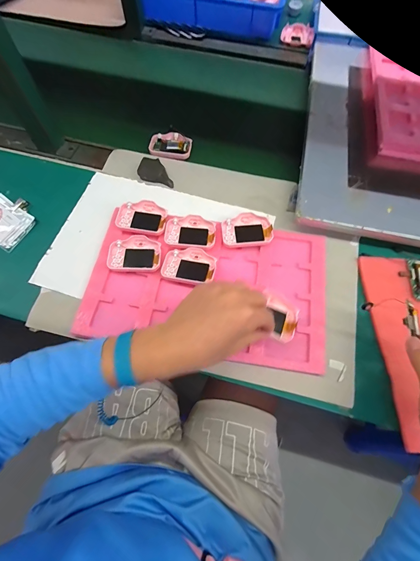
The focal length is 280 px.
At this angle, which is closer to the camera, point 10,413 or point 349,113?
point 10,413

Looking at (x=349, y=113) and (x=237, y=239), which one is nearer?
(x=237, y=239)

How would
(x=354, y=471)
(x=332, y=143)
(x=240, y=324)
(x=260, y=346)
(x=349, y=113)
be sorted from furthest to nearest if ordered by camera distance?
(x=354, y=471) → (x=349, y=113) → (x=332, y=143) → (x=260, y=346) → (x=240, y=324)

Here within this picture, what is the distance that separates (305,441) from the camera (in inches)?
50.65

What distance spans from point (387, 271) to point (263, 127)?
0.410 metres

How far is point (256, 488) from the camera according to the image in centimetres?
45.9

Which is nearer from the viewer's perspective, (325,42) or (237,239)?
(237,239)

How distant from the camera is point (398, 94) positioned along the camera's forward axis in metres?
0.557

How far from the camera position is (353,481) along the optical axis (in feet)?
3.592

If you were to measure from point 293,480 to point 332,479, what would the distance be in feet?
0.554

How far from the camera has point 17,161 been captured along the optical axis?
571 millimetres

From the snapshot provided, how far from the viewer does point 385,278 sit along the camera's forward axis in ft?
1.505

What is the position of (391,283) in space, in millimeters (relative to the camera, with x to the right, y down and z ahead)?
(293, 4, 453)

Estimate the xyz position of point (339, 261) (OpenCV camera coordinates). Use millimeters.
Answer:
(216, -32, 468)

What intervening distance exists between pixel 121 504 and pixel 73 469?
106 millimetres

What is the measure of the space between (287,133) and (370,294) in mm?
407

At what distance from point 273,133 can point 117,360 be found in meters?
0.590

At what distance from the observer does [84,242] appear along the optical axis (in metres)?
0.512

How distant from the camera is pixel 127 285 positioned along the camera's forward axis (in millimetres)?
446

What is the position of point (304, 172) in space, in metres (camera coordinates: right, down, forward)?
(0.167, -0.191, 0.498)

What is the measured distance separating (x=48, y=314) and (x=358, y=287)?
0.562m

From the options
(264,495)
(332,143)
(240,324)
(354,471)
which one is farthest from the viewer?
(354,471)

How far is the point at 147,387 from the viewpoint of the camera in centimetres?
52.4
